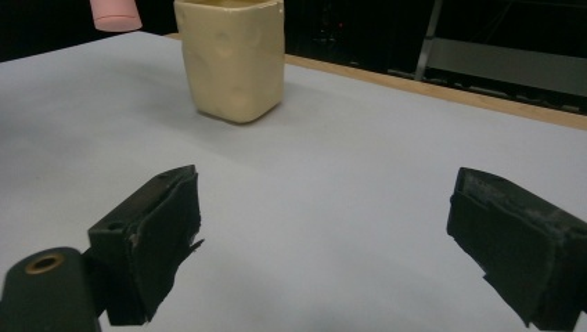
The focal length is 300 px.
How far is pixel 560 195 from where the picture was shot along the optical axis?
231 mm

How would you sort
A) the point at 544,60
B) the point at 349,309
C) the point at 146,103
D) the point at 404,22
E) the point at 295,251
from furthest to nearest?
1. the point at 404,22
2. the point at 544,60
3. the point at 146,103
4. the point at 295,251
5. the point at 349,309

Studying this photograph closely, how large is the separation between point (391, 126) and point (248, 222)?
18.9 cm

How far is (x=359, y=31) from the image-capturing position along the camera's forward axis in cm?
174.4

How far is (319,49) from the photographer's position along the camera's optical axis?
68.74 inches

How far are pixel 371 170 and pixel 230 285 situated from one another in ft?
0.482

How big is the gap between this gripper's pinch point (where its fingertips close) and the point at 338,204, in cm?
11.4

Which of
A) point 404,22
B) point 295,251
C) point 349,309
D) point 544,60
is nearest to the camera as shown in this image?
point 349,309

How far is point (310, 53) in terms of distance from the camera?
1691mm

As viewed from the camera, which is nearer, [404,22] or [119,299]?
[119,299]

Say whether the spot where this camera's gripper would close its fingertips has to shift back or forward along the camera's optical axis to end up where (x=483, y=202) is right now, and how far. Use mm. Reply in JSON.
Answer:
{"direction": "back", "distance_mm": 35}

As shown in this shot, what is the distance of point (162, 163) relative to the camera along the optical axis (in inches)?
10.14

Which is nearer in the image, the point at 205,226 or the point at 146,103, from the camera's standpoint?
the point at 205,226

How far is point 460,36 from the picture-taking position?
5.037ft

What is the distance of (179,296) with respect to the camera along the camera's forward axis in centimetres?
16.4

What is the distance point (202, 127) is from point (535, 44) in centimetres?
169.8

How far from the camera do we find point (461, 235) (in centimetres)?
8.6

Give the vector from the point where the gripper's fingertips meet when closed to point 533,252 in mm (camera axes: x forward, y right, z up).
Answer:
(-49, 42, -12)

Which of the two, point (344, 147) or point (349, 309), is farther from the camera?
point (344, 147)

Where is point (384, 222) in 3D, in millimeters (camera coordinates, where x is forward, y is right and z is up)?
(208, 63, -39)

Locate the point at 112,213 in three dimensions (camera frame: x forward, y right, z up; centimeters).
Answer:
(6.4, -3.9, -1.0)

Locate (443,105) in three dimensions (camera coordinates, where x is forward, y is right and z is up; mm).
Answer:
(357, 179, 71)

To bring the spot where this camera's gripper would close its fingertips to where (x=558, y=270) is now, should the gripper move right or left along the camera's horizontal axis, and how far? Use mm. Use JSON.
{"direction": "right", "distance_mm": 43}

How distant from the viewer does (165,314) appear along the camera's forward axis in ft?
0.512

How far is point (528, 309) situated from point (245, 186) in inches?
7.61

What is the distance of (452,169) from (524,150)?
0.087 metres

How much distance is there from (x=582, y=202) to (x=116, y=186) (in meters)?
0.355
